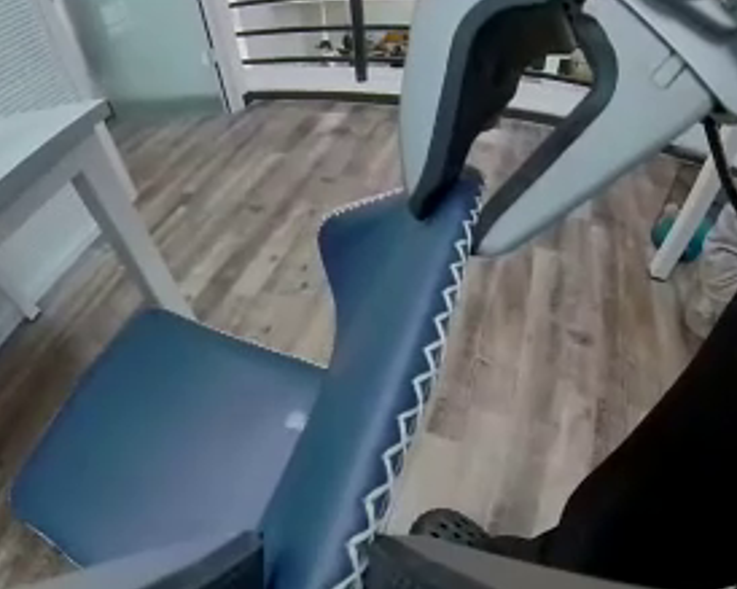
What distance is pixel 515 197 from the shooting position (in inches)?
5.66

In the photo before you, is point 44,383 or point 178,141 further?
point 178,141

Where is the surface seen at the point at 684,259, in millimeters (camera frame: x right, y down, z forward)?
(1117, -146, 1281)

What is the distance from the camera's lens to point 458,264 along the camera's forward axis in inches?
5.57

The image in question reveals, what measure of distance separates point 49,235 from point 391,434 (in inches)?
68.23

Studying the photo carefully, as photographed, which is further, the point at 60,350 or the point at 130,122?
the point at 130,122

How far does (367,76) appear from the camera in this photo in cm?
220.5

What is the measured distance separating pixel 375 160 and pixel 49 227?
137.1 cm

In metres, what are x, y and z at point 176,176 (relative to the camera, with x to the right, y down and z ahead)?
(-0.912, -0.594, 1.801)

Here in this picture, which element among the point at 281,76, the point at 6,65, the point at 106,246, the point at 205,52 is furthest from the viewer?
the point at 281,76

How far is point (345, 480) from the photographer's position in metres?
0.100

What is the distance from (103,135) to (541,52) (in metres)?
1.847

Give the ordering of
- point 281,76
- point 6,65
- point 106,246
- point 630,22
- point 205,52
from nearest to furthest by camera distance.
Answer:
point 630,22, point 6,65, point 106,246, point 205,52, point 281,76

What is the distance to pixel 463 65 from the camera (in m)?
0.137

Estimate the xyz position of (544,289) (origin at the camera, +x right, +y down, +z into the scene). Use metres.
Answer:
(0.536, -0.023, 1.208)

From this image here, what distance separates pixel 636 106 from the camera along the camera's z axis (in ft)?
0.377

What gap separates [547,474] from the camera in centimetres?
83.5

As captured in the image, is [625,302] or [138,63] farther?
[138,63]

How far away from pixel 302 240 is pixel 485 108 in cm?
127.8

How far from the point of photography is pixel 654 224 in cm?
137.2

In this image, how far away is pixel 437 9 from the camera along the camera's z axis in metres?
0.133

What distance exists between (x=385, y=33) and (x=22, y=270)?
2197 mm

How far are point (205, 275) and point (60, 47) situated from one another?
3.505 ft
